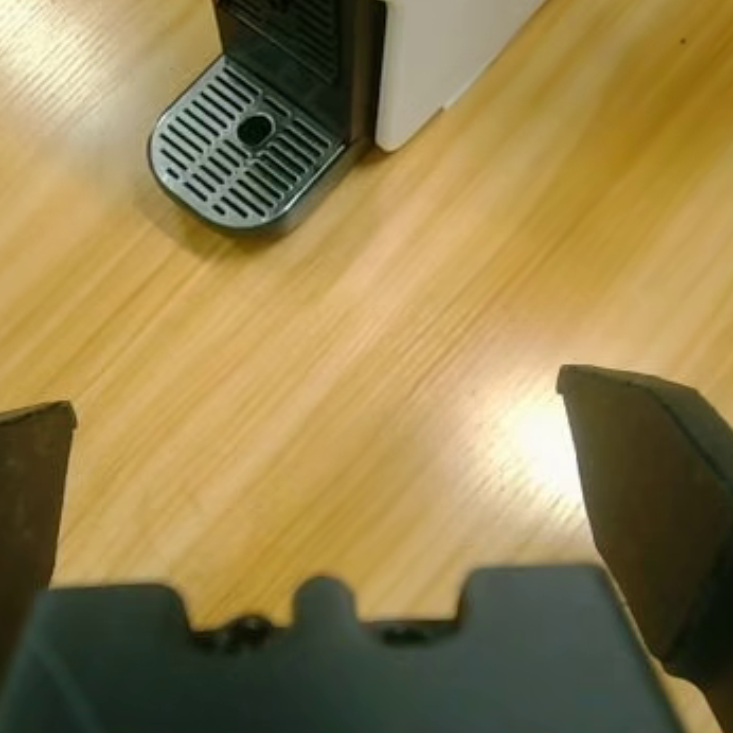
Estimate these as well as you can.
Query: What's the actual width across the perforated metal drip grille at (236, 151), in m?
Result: 0.081
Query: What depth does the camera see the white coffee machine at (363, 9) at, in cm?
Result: 23.9
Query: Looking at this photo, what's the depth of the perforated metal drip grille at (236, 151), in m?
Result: 0.313
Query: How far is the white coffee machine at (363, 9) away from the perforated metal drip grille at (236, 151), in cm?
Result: 9.6
